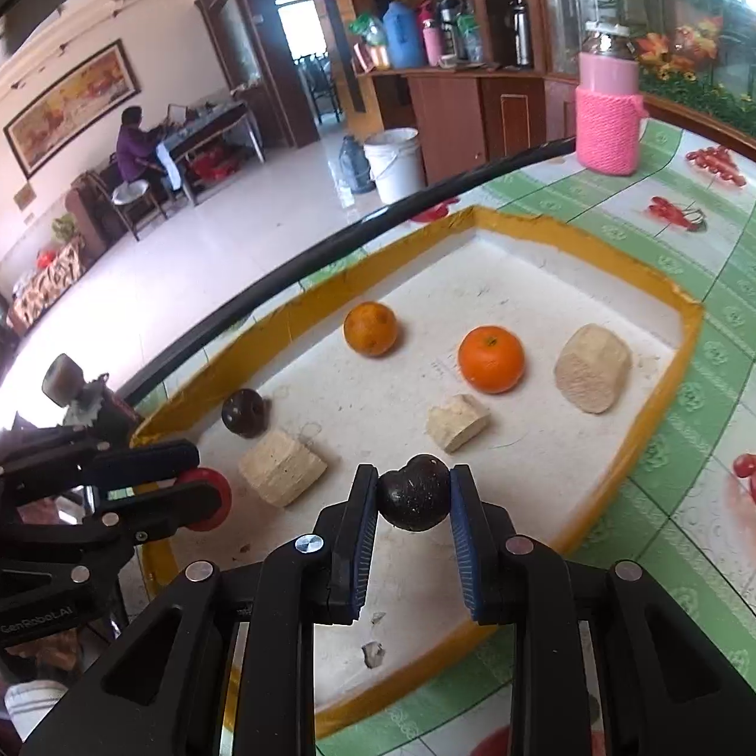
Scanning the photo from its right edge to its left, does the centre come before or after the yellow-rimmed tray at x=687, y=335?
after

Compared with the sorted oranges at x=491, y=359, does the dark fruit at x=414, y=500 need the focus ring turned more toward minimum focus?
yes

Zoomed in at the bottom of this image and scrolling up, which of the dark fruit at x=414, y=500 or the sorted oranges at x=491, y=359 comes into view first?
the dark fruit

In OpenGL-style texture coordinates with v = 0 at the bottom of the image, which has the greater v, the sorted oranges at x=491, y=359 or the dark fruit at x=414, y=500?
the sorted oranges

